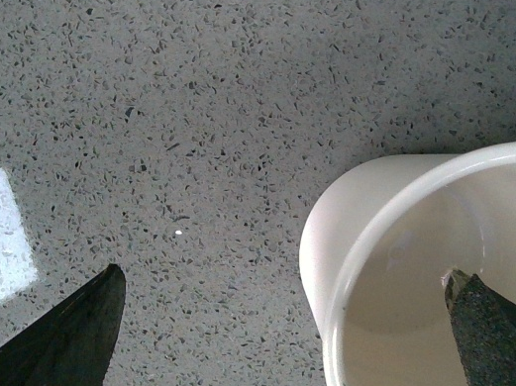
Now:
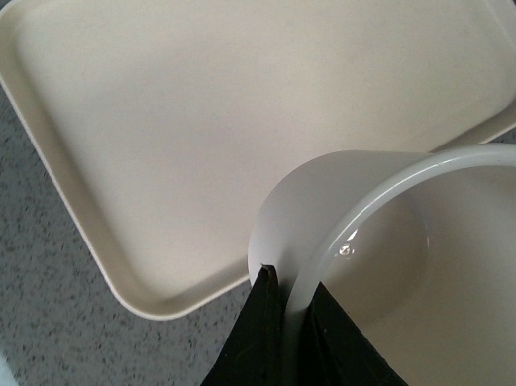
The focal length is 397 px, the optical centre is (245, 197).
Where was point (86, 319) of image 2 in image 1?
out of view
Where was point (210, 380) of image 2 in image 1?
on the gripper
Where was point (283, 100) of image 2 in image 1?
out of view
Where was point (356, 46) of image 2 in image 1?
out of view
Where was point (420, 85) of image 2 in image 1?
out of view
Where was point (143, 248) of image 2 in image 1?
out of view
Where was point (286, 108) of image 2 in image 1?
out of view
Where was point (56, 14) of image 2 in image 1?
out of view
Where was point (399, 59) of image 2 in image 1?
out of view
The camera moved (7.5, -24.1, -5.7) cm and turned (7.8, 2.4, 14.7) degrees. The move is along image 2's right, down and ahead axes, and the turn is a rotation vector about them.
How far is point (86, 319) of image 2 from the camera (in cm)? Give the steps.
In image 1: out of view, so can't triangulate
Estimated depth ≈ 24.0 cm
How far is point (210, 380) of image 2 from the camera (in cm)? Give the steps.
In image 1: it moves with the camera, so can't triangulate
Estimated depth ≈ 6.4 cm
